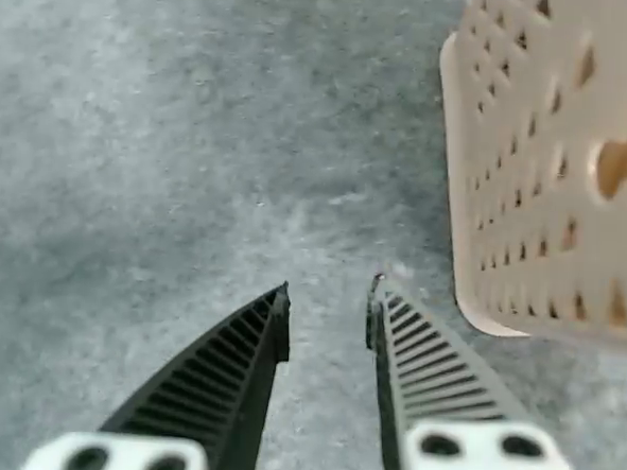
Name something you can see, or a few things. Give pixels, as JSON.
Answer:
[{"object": "basket wall", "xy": [553, 164]}]

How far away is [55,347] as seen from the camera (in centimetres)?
22.4

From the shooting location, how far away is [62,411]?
0.220 metres

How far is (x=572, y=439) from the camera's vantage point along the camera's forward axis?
19.8cm

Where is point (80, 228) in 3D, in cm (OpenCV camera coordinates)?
(-11.2, -0.3, 23.1)

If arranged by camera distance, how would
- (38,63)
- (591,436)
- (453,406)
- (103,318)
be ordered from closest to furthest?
(453,406) < (591,436) < (103,318) < (38,63)

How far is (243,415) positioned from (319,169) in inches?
5.71

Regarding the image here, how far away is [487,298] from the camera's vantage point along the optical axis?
18.3 centimetres

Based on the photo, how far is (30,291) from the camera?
22.9 cm

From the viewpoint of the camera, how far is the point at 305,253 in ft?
0.717

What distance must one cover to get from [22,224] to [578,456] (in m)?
0.270

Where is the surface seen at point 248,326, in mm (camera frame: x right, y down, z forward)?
(-16, 22, 118)

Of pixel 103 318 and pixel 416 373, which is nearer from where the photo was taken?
pixel 416 373

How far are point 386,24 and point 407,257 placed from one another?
11.2cm

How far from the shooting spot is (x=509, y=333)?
0.203 metres

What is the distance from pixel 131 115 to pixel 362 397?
0.172 meters

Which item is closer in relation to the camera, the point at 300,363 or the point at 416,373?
the point at 416,373

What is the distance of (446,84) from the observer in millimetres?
214
